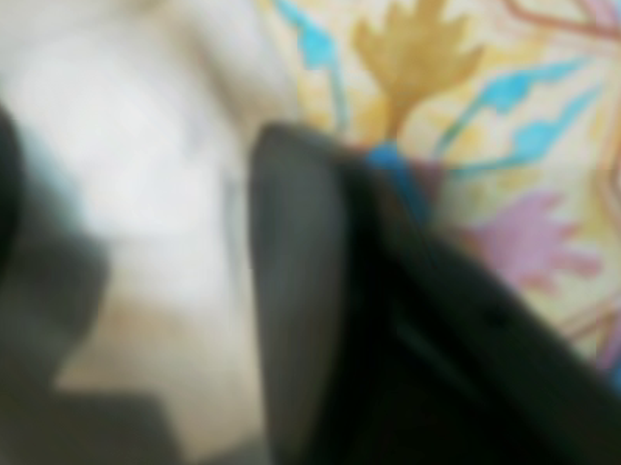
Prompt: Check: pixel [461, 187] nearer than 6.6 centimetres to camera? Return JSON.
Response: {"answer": false}

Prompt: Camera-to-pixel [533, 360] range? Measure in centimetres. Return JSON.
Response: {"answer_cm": 7.8}

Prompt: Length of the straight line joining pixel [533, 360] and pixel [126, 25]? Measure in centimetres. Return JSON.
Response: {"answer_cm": 6.0}

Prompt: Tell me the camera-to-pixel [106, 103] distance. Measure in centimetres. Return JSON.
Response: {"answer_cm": 10.4}

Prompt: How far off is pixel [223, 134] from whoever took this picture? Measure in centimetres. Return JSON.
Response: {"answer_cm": 10.7}

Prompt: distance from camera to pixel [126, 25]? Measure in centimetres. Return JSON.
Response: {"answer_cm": 10.4}

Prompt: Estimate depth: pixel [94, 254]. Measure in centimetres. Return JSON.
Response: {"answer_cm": 10.5}

